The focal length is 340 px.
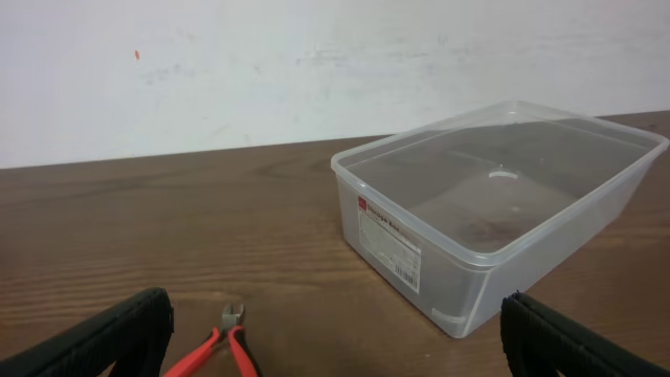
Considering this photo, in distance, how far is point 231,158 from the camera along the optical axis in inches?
22.54

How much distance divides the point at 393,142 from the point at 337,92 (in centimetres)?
24.1

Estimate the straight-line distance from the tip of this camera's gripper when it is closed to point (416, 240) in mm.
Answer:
163

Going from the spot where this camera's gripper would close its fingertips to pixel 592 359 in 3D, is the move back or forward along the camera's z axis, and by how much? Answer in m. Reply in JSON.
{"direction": "back", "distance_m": 0.033}

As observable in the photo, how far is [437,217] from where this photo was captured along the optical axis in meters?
0.411

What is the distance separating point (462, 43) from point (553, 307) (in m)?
0.433

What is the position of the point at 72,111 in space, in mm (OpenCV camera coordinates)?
(-423, -124, 538)

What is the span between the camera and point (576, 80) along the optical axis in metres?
0.620

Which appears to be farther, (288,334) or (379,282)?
(379,282)

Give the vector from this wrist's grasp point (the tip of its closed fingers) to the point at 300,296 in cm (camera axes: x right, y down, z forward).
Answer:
(-3.3, 6.6, 21.9)

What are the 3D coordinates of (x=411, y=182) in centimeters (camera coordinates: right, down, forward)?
(9.0, -0.8, 41.3)

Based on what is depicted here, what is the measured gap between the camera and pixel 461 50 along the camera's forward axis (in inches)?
22.16

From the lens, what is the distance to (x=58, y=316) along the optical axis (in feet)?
0.992

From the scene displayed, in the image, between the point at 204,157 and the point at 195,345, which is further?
the point at 204,157

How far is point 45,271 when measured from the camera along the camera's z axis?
35.3 centimetres

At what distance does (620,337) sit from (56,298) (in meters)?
0.497

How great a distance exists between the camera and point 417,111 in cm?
60.8

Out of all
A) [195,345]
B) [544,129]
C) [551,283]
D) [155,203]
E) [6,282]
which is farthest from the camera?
[155,203]

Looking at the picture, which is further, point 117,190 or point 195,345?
point 117,190

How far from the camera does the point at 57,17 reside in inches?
18.68

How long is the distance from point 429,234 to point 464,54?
17.56 inches

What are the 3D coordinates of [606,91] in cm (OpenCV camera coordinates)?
(51.3, -18.6, 64.1)

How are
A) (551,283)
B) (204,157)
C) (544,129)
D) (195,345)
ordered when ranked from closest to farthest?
(195,345)
(551,283)
(544,129)
(204,157)

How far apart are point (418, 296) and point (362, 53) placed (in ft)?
1.322

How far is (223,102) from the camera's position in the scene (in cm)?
55.7

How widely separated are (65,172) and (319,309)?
1.675 ft

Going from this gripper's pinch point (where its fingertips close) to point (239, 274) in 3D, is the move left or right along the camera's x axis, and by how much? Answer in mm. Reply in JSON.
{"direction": "left", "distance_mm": 98}
